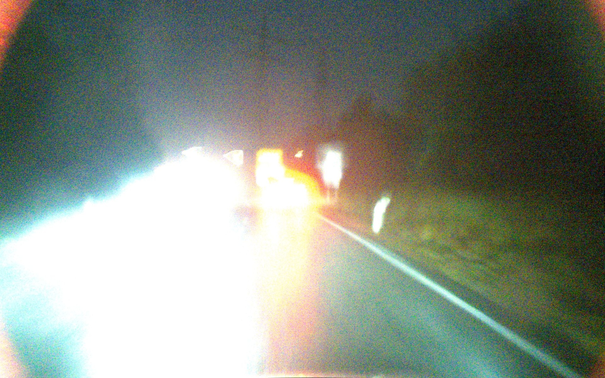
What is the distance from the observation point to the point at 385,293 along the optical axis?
287 inches

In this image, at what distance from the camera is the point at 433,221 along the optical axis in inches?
780

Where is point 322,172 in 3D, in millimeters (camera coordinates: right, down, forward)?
(1093, -923, 36076)

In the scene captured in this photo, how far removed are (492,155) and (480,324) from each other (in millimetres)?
14043

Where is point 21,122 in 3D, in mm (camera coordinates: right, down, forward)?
(-13090, -2767, 23280)

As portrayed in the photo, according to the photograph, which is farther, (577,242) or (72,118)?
(72,118)

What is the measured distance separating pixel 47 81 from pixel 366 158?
20.4m

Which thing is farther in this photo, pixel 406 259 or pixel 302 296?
pixel 406 259

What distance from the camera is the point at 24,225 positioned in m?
18.0

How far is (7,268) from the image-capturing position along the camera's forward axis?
31.2 feet

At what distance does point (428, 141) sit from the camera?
88.3ft

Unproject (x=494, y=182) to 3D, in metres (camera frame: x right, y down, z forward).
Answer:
(7.06, -0.13, 19.17)

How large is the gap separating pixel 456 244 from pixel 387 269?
19.1ft

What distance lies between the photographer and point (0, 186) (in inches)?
658

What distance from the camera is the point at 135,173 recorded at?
37715mm

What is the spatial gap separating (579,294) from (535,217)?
7.55 metres

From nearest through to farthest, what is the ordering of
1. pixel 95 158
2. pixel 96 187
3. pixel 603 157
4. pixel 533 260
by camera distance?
pixel 533 260 → pixel 603 157 → pixel 96 187 → pixel 95 158

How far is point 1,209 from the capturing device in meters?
17.2

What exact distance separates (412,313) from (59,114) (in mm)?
26970

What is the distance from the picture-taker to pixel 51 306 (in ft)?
20.9

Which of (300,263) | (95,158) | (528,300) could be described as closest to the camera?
(528,300)

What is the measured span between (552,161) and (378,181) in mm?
20683

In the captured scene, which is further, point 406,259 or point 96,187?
point 96,187
